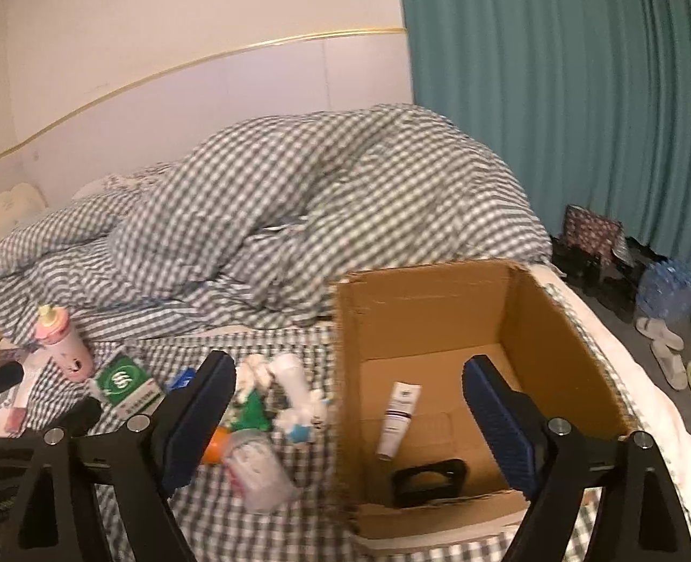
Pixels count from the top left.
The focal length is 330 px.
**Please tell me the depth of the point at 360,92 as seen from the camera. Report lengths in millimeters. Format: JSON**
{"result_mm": 1139}

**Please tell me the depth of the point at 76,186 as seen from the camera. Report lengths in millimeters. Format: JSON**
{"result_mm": 1212}

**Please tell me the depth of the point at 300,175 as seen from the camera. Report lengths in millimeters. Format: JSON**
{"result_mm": 495}

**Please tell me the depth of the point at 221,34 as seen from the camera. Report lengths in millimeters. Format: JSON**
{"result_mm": 960}

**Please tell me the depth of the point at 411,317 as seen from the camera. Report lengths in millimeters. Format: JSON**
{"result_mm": 413}

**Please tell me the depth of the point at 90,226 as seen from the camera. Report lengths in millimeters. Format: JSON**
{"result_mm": 572}

